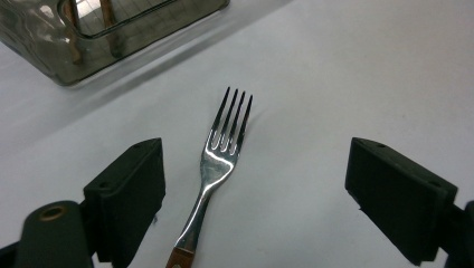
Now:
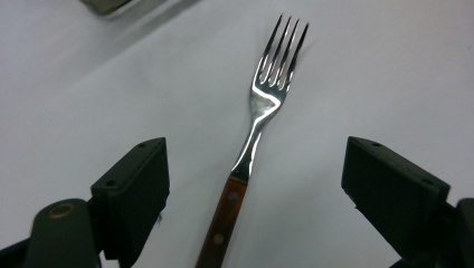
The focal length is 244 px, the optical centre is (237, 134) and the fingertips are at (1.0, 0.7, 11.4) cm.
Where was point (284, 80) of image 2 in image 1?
[235, 146]
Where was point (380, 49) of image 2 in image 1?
[324, 117]
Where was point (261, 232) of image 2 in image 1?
out of view
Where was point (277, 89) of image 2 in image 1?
[229, 154]
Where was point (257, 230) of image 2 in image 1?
out of view
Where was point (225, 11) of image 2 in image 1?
[181, 83]
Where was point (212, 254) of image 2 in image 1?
out of view
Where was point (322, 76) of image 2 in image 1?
[272, 142]
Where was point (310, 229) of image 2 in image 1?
out of view
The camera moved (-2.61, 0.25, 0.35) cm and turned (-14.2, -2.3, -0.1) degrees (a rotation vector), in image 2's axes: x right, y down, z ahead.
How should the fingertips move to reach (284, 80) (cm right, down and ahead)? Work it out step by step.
In image 1: (235, 146)
Lens distortion: small
With the camera's turn undone = (235, 146) rotated by (14.2, 2.3, 0.1) degrees = (245, 85)
Shift in x = 245 - 284 = -39 px
Pixels from centre = 245 - 237 = 8 px
Depth = (focal length · move right - pixels from centre · move ahead) / shift = (244 · (-2.61) - 8 · 0.35) / (-39) = (-636.84 - 2.8) / (-39) = -639.64 / (-39) = 16.4 cm
Right of the camera = (x - centre x) · depth / focal length = (284 - 237) · 16.4 / 244 = 3.2 cm
Down from the camera = (y - centre y) · depth / focal length = (80 - 134) · 16.4 / 244 = -3.6 cm
Offset = (right, down, depth) - fingertips = (3.2, -3.6, 16.4) - (1.0, 0.7, 11.4) = (2.2, -4.3, 5.0) cm
Is that point where the fingertips would close? no
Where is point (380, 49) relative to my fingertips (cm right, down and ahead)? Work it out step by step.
In image 1: (324, 117)
Lens distortion: small
With the camera's turn undone = (324, 117) rotated by (14.2, 2.3, 0.1) degrees = (340, 53)
Shift in x = 340 - 380 = -40 px
Pixels from centre = 340 - 237 = 103 px
Depth = (focal length · move right - pixels from centre · move ahead) / shift = (244 · (-2.61) - 103 · 0.35) / (-40) = (-636.84 - 36.05) / (-40) = -672.89 / (-40) = 16.8 cm
Right of the camera ≈ 10.0 cm
Down from the camera ≈ -5.9 cm
Offset = (right, down, depth) - fingertips = (10.0, -5.9, 16.8) - (1.0, 0.7, 11.4) = (9.0, -6.6, 5.4) cm
Is that point where the fingertips would close? no
